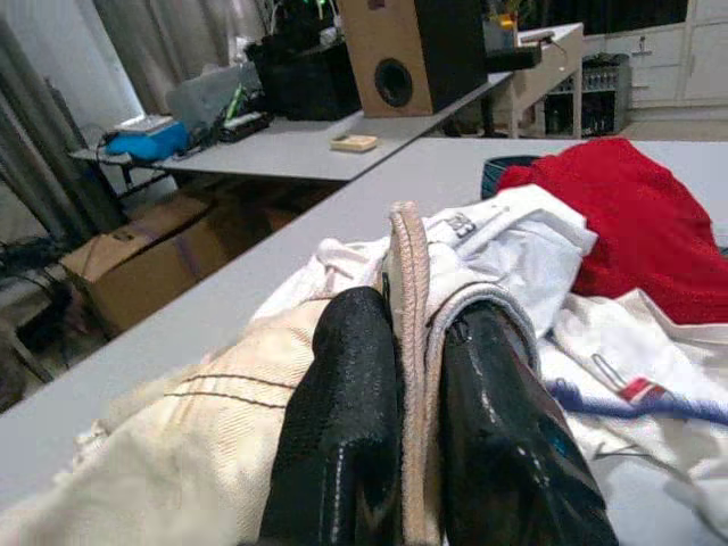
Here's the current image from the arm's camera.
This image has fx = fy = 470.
Where in the image do you see a brown speaker, and how far from the camera (in m)? Answer in JSON.
Answer:
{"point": [413, 50], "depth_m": 1.013}
Depth estimate for pixel 352,148, please. (in m) Answer in JSON.
Answer:
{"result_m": 0.990}
